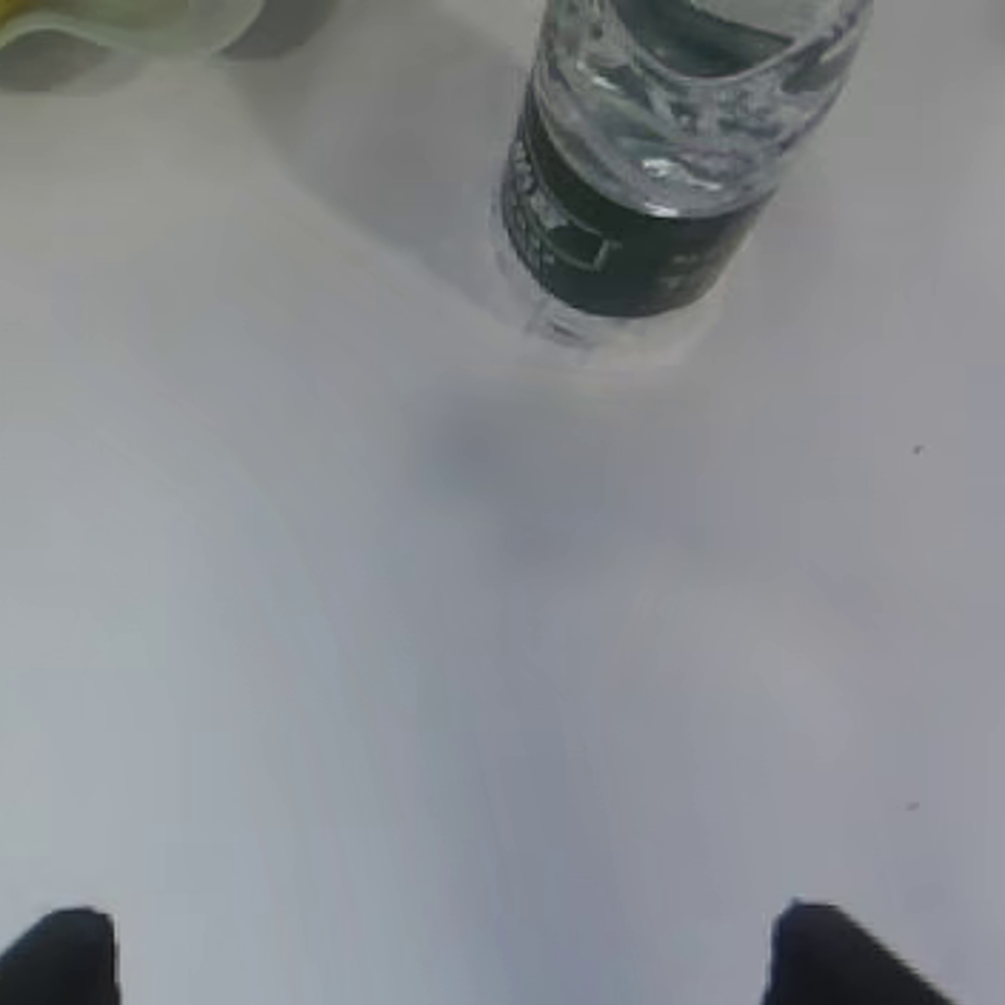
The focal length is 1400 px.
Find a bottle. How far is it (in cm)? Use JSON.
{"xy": [666, 115], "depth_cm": 26.9}
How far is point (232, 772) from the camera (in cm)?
34.6
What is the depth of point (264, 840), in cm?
34.4
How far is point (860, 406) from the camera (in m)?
0.378
